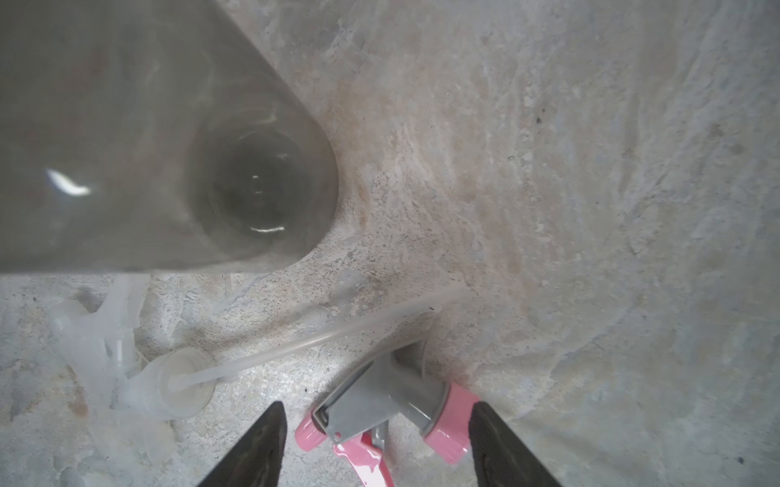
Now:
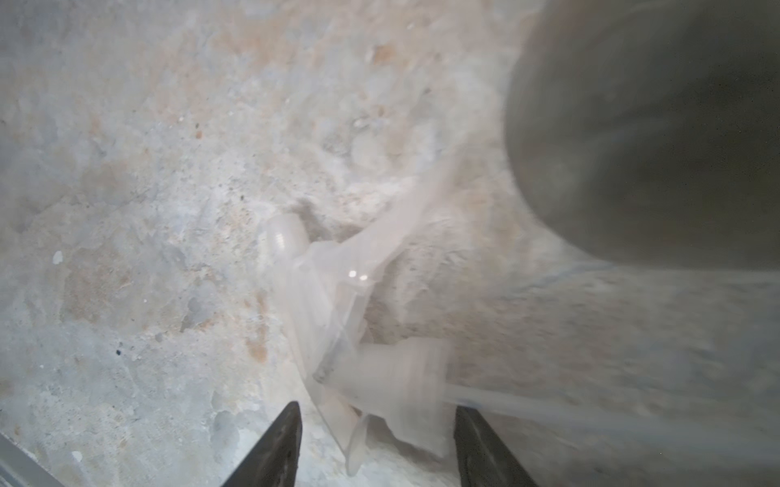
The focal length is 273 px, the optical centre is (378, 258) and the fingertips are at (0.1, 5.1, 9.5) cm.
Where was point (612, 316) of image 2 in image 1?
[281, 300]
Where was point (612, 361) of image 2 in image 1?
[290, 325]
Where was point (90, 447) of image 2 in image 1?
out of view
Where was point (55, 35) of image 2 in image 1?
out of view
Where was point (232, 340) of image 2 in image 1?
[57, 409]
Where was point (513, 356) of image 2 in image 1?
[242, 342]
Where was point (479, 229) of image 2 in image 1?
[198, 273]
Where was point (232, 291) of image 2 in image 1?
[46, 371]
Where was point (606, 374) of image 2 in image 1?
[290, 333]
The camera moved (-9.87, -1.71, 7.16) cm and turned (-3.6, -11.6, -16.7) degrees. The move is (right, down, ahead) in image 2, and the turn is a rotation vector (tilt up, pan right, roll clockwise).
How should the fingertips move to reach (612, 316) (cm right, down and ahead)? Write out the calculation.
Same point in image 1: (281, 300)
Lens distortion: small
With the camera's turn undone = (281, 300) rotated by (3.6, 11.6, 16.7) degrees = (334, 261)
Parallax in x = 334 - 612 = -278 px
Pixels from centre = 334 - 378 = -44 px
Depth = (focal length * move right - pixels from centre * move ahead) / parallax = (273 * (-9.87) - (-44) * 7.16) / (-278) = (-2694.51 - (-315.04)) / (-278) = -2379.47 / (-278) = 8.6 cm
Right of the camera = (x - centre x) * depth / focal length = (612 - 378) * 8.6 / 273 = 7.4 cm
Down from the camera = (y - centre y) * depth / focal length = (316 - 258) * 8.6 / 273 = 1.8 cm
From the fingertips = (right, down, depth) - fingertips = (7.4, 1.8, 8.6) - (0.1, 5.1, 9.5) = (7.3, -3.3, -0.9) cm
Between the fingers? no
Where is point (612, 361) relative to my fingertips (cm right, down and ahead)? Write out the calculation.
Same point in image 1: (290, 325)
Lens distortion: small
With the camera's turn undone = (290, 325) rotated by (3.6, 11.6, 16.7) degrees = (336, 286)
Parallax in x = 336 - 612 = -276 px
Pixels from centre = 336 - 378 = -42 px
Depth = (focal length * move right - pixels from centre * move ahead) / parallax = (273 * (-9.87) - (-42) * 7.16) / (-276) = (-2694.51 - (-300.72)) / (-276) = -2393.79 / (-276) = 8.7 cm
Right of the camera: about 7.5 cm
Down from the camera: about 3.1 cm
From the fingertips = (right, down, depth) - fingertips = (7.5, 3.1, 8.7) - (0.1, 5.1, 9.5) = (7.4, -2.0, -0.8) cm
Between the fingers? no
